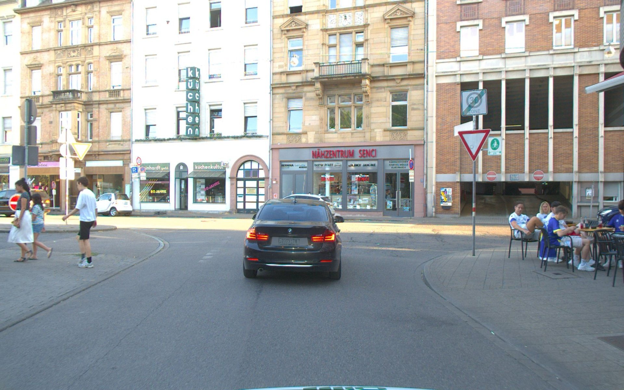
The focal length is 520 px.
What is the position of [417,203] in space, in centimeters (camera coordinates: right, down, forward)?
(636, 71, 3313)

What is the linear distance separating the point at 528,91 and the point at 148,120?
27.1m

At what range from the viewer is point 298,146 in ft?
117

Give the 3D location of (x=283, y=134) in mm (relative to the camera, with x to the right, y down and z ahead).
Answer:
(-2289, -3771, 36264)

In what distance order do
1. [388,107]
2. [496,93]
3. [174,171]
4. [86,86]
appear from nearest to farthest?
1. [388,107]
2. [496,93]
3. [174,171]
4. [86,86]

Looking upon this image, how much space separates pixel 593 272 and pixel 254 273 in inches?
246

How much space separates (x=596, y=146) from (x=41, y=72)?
41.8 m

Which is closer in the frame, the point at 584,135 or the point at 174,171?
the point at 584,135

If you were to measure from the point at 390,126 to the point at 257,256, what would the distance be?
86.7 ft

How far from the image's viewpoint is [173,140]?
1543 inches

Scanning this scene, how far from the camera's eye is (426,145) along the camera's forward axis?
108ft

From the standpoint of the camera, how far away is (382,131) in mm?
33981

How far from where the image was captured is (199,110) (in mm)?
37905

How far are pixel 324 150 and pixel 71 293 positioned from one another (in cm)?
2738

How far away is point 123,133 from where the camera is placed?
4079 cm

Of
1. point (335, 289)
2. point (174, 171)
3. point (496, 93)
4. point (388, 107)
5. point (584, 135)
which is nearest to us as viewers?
point (335, 289)

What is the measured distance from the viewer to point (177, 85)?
39226 millimetres

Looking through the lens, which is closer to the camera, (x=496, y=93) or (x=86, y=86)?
(x=496, y=93)

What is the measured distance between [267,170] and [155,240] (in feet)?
61.7

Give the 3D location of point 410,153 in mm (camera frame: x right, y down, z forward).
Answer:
(5546, -2144, 31150)

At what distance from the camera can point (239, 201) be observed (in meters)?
37.6

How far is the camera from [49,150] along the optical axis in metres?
43.1

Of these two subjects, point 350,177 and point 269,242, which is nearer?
point 269,242
